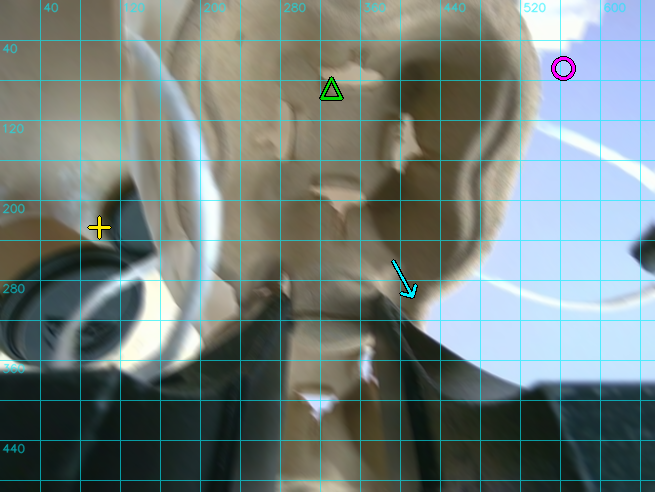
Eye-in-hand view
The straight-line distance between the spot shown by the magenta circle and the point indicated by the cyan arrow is 66 cm.
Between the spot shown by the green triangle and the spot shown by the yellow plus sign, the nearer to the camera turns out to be the spot shown by the green triangle.
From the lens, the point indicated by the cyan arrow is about 14 cm away.
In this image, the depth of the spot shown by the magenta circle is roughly 63 cm.
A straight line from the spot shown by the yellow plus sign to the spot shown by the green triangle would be 30 cm long.
